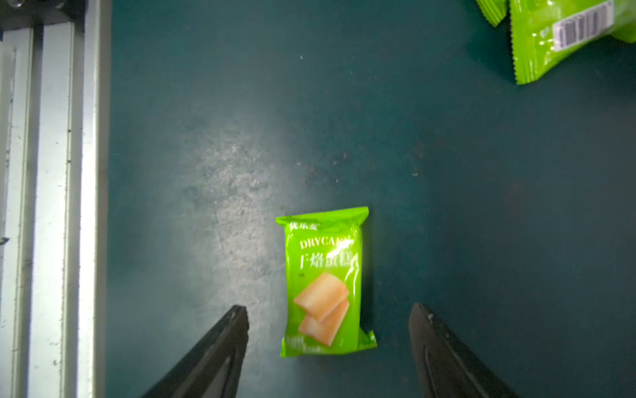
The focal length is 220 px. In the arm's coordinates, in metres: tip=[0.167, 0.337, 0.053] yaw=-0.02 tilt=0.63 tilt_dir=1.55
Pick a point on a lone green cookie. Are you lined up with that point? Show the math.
Lone green cookie: pixel (326, 283)
Where the gripper would land if it went straight down: (322, 306)
Gap right in the picture ≈ 0.002 m
Gap up in the picture ≈ 0.012 m
Picture right, in the arm's axes = (cos(yaw), sin(yaw)) = (cos(-0.02), sin(-0.02)) = (1.000, -0.020)
Picture up, in the arm's axes = (-sin(yaw), cos(yaw)) = (0.020, 1.000)
Move = gap right · picture right + gap up · picture up = 0.002 · (1.000, -0.020) + 0.012 · (0.020, 1.000) = (0.002, 0.012) m
New position = tip + move = (0.167, 0.337) + (0.002, 0.012) = (0.169, 0.349) m
Length of the move = √(0.002² + 0.012²) = 0.012 m
Lined up (within 0.02 m)? 0.012 < 0.02, so yes
